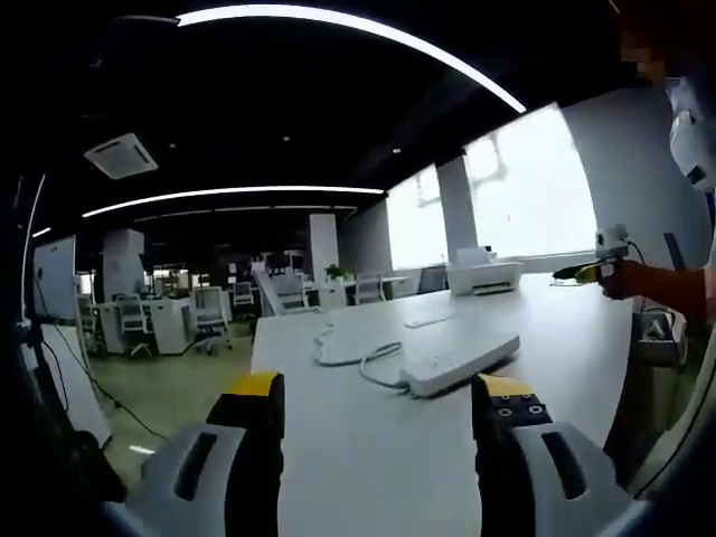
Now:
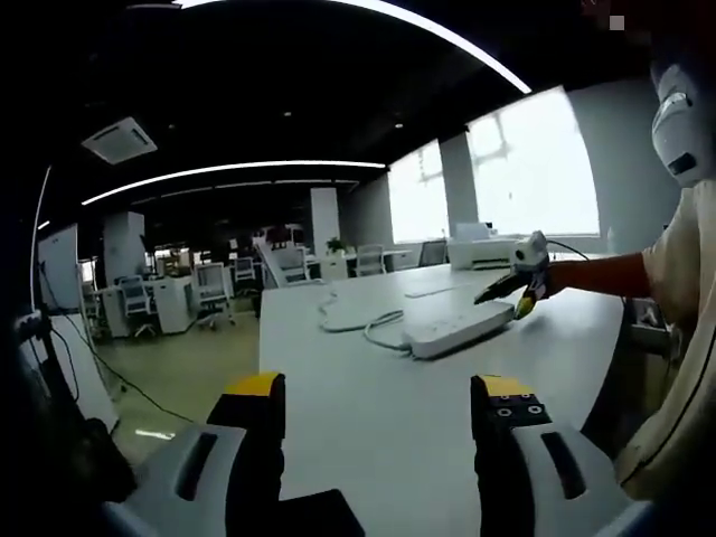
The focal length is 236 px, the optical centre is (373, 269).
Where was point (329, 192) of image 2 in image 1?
[328, 219]
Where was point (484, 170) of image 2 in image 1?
[483, 193]
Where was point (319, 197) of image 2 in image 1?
[318, 223]
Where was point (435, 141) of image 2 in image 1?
[432, 165]
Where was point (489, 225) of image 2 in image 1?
[488, 249]
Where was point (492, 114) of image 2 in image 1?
[489, 136]
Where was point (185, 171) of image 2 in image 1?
[186, 192]
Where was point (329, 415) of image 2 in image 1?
[320, 459]
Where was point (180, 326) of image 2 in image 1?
[177, 347]
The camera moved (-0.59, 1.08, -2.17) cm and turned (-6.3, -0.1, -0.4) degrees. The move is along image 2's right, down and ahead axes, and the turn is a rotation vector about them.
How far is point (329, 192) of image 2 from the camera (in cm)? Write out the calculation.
Same point in image 1: (328, 219)
Lens distortion: small
With the camera's turn undone = (328, 219) rotated by (6.3, 0.1, 0.4) degrees = (328, 191)
Parallax in x = 328 - 329 = -1 px, too small to triangulate
Estimated depth ≈ 599.1 cm
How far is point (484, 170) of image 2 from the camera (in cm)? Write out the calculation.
Same point in image 1: (483, 193)
Lens distortion: too large to triangulate
Estimated depth ≈ 283.1 cm
